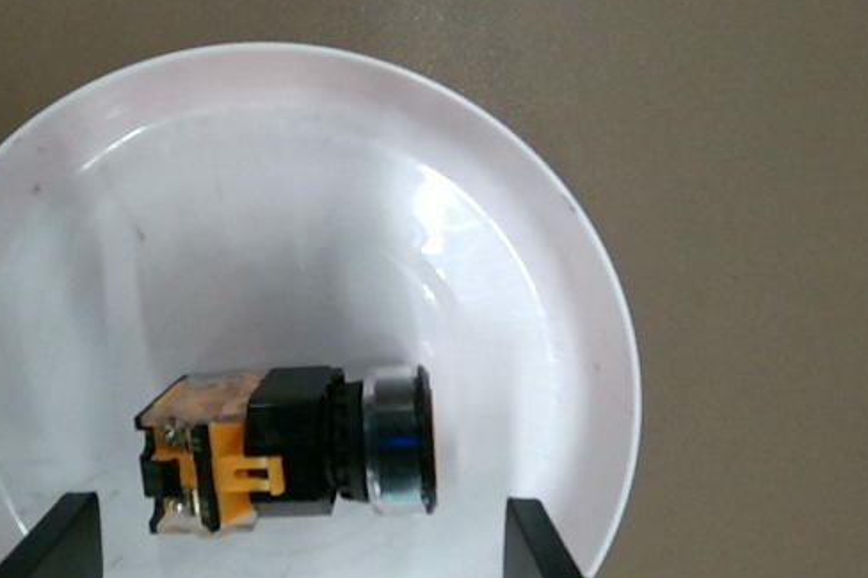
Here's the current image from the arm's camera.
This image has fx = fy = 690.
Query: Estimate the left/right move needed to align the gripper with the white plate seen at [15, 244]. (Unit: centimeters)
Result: Estimate: 7.5 centimeters left.
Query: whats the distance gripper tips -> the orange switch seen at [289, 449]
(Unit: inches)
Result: Around 0.9 inches to the orange switch seen at [289, 449].
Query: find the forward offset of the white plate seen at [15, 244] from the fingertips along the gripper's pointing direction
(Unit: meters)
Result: Approx. 0.019 meters.
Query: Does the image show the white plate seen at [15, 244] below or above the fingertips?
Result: The white plate seen at [15, 244] appears above the fingertips in the image.
